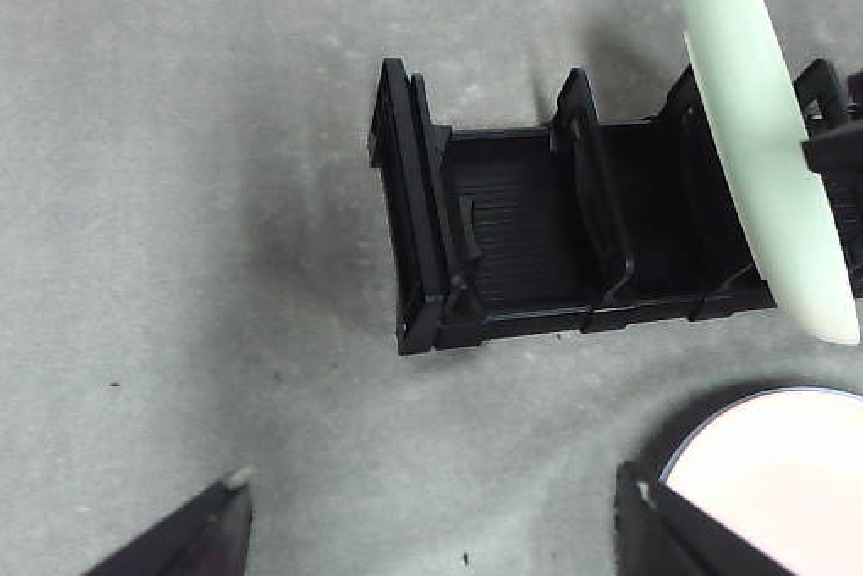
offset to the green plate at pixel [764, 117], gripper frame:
4.6 inches to the right, 1.4 inches up, 7.1 inches forward
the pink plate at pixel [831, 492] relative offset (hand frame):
8.0 inches to the right, 6.3 inches down, 9.3 inches forward
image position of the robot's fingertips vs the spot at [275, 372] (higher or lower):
lower
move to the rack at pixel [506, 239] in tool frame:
1.5 inches to the right, 1.6 inches down, 11.6 inches forward
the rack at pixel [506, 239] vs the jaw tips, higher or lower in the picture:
higher
